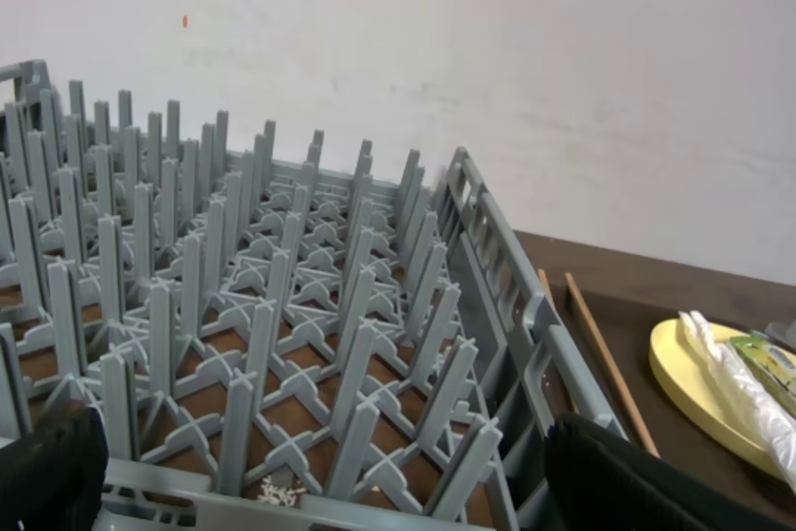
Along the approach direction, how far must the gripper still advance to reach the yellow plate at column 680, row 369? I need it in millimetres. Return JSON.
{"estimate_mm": 258}
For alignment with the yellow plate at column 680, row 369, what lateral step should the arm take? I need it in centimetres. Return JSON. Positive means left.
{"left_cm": -30.4}
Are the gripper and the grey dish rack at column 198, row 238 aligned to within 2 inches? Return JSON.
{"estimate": false}
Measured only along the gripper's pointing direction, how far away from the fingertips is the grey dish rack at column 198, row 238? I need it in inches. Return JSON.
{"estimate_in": 7.6}
